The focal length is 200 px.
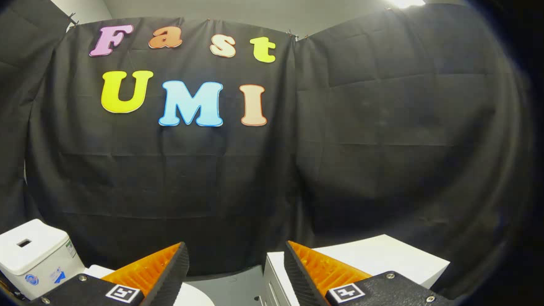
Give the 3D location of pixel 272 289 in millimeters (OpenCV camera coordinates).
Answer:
(19, 420, 430)

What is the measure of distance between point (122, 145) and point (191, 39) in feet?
3.16

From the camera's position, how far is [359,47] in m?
0.98

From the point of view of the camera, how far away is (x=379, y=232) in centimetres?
78.0

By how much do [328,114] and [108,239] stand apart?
150.7 centimetres

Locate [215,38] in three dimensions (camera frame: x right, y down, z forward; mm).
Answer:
(-370, -967, 1218)

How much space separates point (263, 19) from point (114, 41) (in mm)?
1245

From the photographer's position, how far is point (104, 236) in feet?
2.46

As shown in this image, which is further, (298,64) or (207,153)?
(298,64)

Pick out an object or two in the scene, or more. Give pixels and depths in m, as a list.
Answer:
- white cabinet (378,260): 0.491 m
- grey floor (236,300): 0.811 m

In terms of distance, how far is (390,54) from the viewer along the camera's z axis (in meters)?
0.82

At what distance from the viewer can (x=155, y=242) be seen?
0.89 m

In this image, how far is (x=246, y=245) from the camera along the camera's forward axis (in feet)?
3.84

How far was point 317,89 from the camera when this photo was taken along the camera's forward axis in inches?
47.24

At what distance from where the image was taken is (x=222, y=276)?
3.481 ft

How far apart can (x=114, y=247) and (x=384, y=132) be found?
1583 mm

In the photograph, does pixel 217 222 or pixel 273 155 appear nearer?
pixel 217 222

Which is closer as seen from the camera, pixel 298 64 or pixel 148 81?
pixel 148 81
